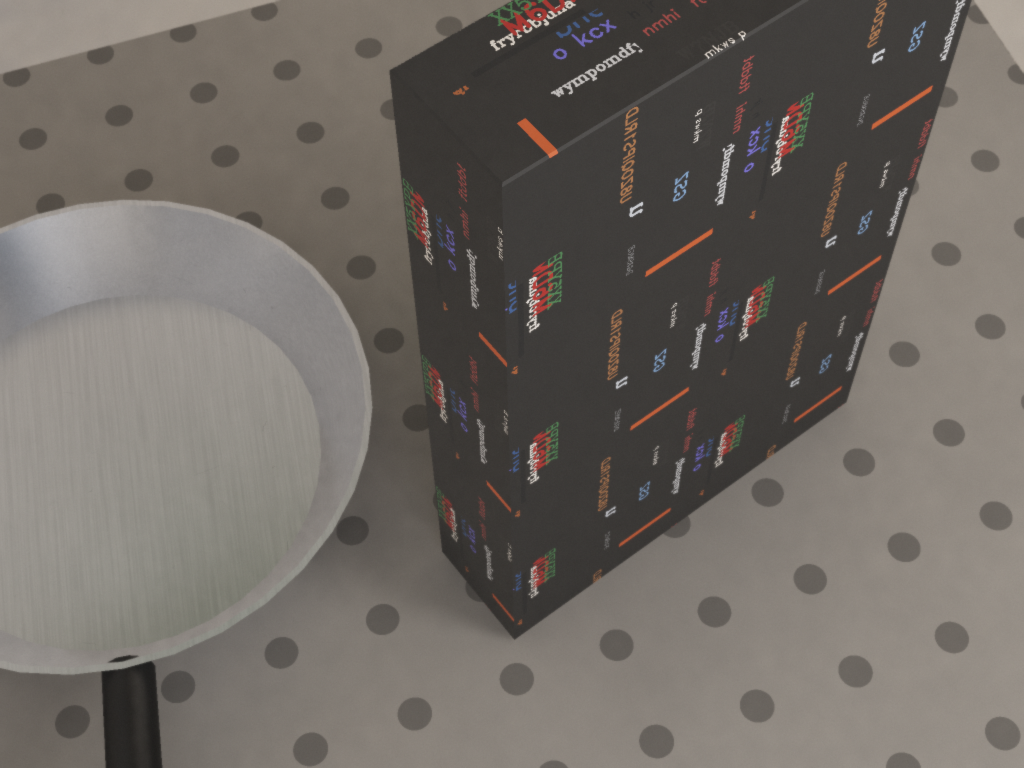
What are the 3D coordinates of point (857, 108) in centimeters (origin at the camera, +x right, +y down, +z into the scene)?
(11.6, -9.3, 56.3)

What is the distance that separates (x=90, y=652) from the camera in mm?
716

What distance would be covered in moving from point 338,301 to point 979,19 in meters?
0.40

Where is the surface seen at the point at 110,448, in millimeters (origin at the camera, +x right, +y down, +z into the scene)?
(-186, 30, 773)

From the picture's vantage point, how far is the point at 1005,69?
2.927 ft

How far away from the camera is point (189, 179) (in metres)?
0.86

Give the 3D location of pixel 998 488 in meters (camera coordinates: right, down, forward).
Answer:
(0.222, 0.048, 0.762)

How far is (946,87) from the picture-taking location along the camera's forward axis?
88.6 centimetres

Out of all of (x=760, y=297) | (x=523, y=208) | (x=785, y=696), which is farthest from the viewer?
(x=785, y=696)

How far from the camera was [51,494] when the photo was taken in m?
0.76

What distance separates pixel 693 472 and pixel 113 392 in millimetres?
278

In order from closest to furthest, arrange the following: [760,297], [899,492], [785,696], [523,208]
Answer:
[523,208] < [760,297] < [785,696] < [899,492]

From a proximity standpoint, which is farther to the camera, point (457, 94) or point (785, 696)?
point (785, 696)

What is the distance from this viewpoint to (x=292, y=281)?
0.78 metres

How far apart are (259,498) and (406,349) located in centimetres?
10.4

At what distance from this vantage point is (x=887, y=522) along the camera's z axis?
2.472 ft

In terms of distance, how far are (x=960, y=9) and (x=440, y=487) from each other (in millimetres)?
277

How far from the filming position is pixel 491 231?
1.573 feet

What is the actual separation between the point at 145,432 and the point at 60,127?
7.84 inches

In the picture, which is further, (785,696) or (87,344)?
(87,344)

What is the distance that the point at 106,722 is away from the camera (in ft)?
2.17

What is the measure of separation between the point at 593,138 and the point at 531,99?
21 millimetres
